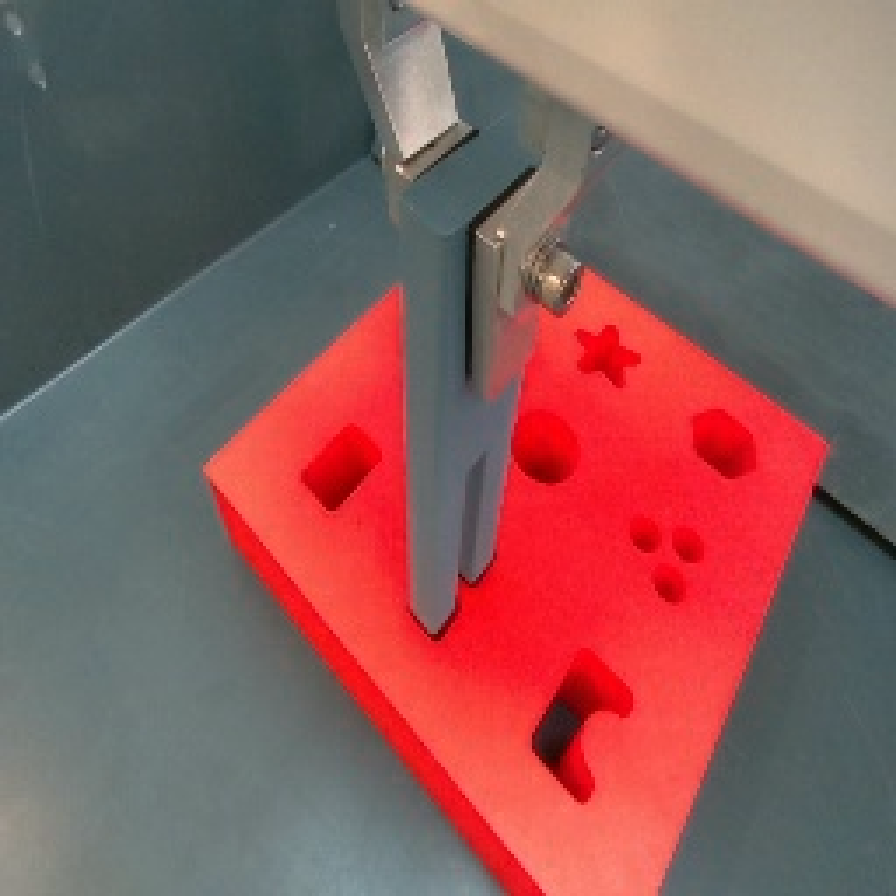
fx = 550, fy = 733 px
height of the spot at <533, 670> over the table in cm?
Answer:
about 4.9 cm
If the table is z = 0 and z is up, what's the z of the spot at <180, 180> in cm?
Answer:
about 4.9 cm
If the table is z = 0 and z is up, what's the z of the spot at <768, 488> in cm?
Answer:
about 4.9 cm
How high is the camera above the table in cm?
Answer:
about 26.4 cm
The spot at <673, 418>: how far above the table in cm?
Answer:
about 4.9 cm
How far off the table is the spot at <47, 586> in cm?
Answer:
about 0.0 cm
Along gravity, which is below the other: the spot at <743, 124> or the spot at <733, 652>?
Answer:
the spot at <733, 652>
